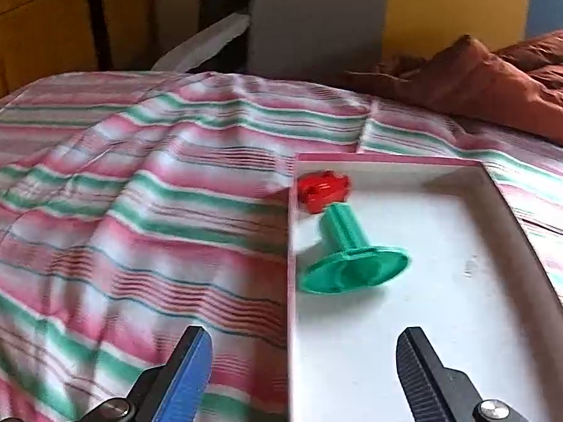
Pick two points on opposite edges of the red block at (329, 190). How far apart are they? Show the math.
True size ≈ 4.7 cm
Edge pixels: (296, 195), (350, 188)
Size in the image = √((350 − 296)² + (195 − 188)²) = 54 px
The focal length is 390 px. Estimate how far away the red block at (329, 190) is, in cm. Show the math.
Depth = focal length × true size ÷ size in the image = 390 × 4.7 ÷ 54 = 33.9 cm
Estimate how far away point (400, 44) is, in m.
0.900
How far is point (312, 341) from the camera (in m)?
0.237
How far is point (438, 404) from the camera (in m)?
0.078
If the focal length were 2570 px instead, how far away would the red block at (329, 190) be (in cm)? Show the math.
Depth = focal length × true size ÷ size in the image = 2570 × 4.7 ÷ 54 = 223.7 cm
